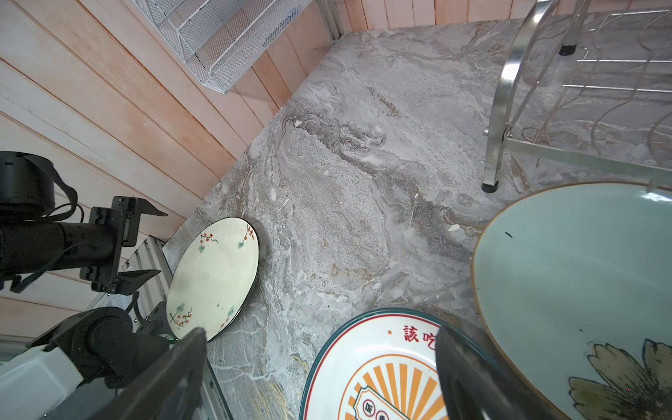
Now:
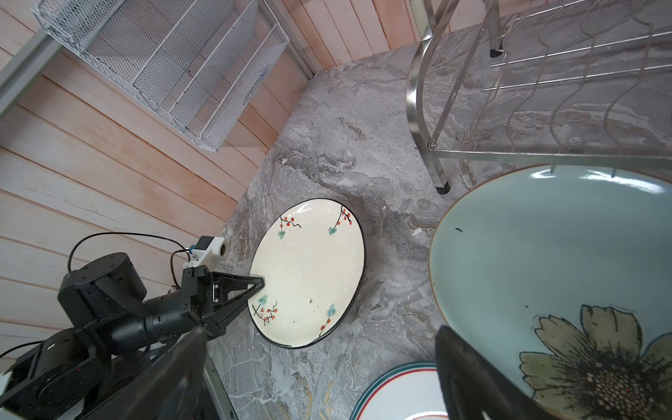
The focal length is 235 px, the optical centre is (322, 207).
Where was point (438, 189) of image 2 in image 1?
[485, 186]
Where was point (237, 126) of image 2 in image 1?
[249, 71]
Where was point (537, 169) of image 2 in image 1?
[612, 187]
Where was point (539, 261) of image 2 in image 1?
[599, 285]
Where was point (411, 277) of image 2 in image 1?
[442, 275]
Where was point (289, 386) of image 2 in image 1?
[286, 367]
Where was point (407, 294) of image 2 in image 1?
[437, 293]
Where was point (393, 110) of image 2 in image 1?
[436, 91]
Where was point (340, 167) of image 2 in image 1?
[366, 142]
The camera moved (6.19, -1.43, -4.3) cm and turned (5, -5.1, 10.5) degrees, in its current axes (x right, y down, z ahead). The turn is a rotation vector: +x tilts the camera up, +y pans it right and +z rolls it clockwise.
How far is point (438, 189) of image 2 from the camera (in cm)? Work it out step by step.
Match in image 1: (485, 186)
Lens distortion: small
With the camera's turn undone = (485, 186) rotated by (-5, 5.1, -10.5) degrees = (511, 173)
Disparity in x = 511 - 438 = 73 px
Pixels from centre = 511 - 322 = 189 px
Depth = (focal length × move right - pixels from centre × move ahead) / disparity = (235 × 6.19 - 189 × (-4.3)) / 73 = (1454.65 - (-812.7)) / 73 = 2267.35 / 73 = 31.1 cm
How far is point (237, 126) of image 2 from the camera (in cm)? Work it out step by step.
Match in image 1: (249, 71)
Lens distortion: small, but non-square pixels can throw off triangulation
Depth by eye ≈ 68.9 cm
